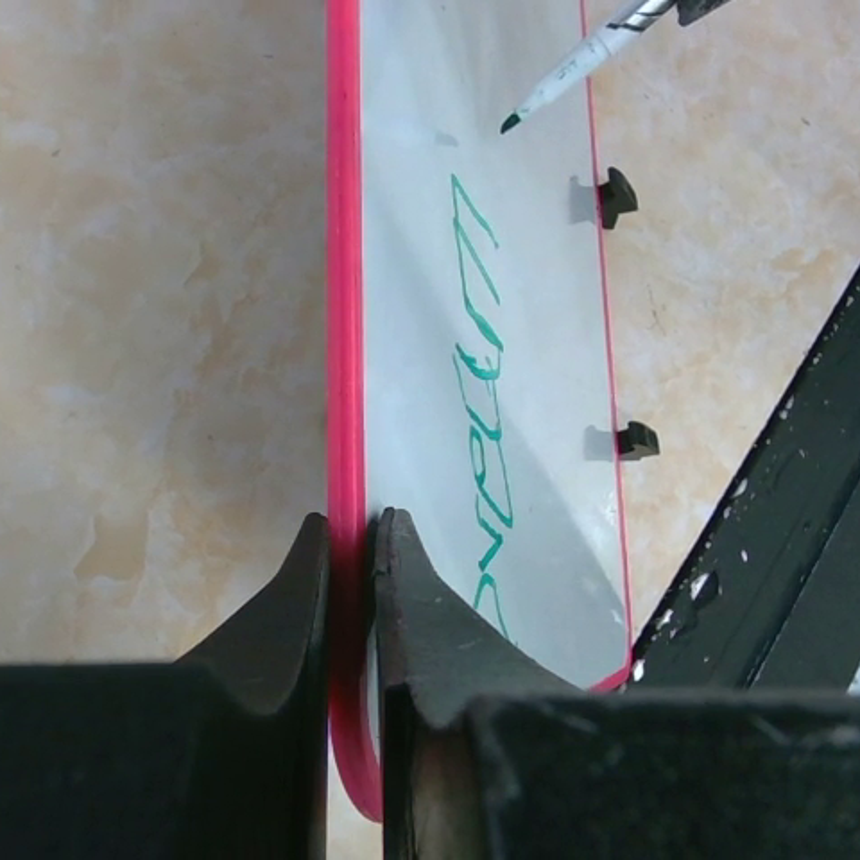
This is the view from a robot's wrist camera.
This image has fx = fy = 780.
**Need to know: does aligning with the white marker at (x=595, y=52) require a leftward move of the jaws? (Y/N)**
N.

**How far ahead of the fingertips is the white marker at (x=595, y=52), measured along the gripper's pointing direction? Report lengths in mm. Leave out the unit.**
142

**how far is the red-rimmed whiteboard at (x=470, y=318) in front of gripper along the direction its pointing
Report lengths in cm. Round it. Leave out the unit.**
8

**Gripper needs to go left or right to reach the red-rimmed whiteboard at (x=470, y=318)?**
right

